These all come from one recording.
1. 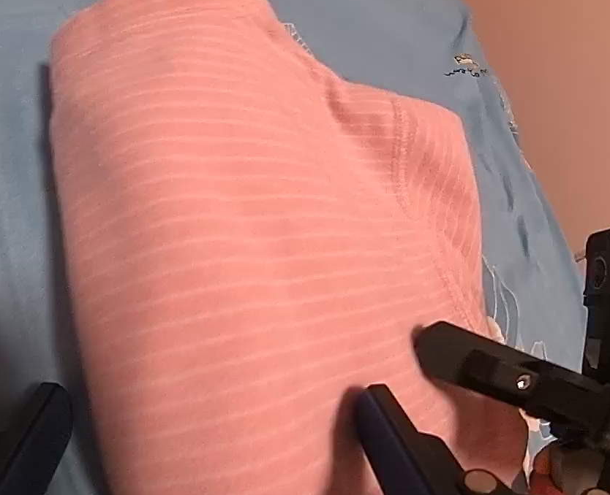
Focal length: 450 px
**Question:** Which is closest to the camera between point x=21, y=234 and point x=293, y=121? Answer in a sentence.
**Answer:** Point x=21, y=234 is nearer the lens.

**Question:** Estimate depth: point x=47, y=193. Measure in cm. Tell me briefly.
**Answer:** Around 12.1 cm.

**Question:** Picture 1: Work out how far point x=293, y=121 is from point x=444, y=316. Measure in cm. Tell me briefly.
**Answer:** Looks like 9.4 cm.

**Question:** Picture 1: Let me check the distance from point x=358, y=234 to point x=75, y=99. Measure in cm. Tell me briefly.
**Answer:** Just about 9.3 cm.

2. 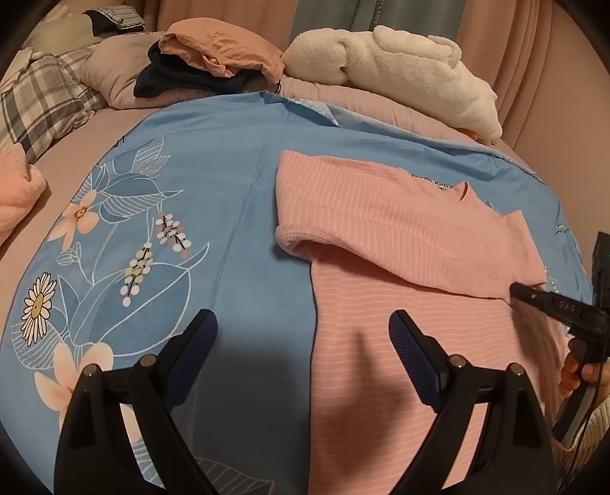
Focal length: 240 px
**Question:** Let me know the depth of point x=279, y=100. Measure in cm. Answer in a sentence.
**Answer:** I'd estimate 37.4 cm.

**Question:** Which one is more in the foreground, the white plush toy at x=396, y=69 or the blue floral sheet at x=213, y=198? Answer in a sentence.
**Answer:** The blue floral sheet is the nearer one.

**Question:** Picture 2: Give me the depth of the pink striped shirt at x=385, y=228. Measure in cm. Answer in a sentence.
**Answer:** It's roughly 20.7 cm from the lens.

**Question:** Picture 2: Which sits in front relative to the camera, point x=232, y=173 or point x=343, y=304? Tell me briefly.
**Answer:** Point x=343, y=304, I think.

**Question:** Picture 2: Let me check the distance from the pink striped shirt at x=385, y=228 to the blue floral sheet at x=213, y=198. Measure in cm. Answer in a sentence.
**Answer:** The distance is about 16.9 cm.

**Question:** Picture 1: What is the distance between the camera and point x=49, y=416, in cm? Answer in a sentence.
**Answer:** I'd say 8.2 cm.

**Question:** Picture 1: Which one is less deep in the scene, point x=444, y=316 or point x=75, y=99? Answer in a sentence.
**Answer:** The nearer one is point x=75, y=99.

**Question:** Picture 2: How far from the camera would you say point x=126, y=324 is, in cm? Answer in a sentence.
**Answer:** It's roughly 12.0 cm from the lens.

